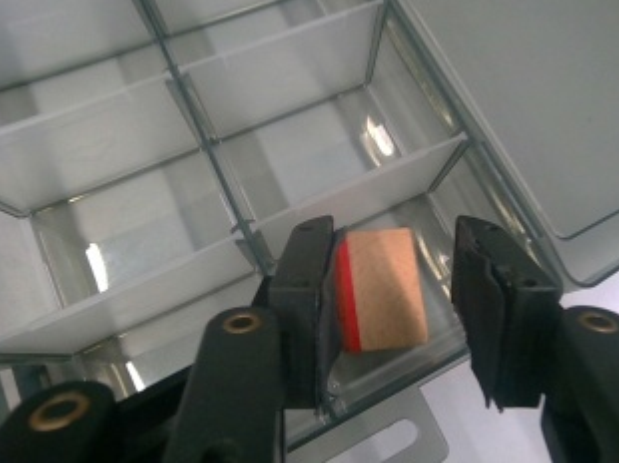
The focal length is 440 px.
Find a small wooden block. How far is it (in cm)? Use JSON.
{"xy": [378, 286], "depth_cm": 9.1}
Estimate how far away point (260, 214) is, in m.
0.15
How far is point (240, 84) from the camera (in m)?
0.13
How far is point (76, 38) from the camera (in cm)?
14.5
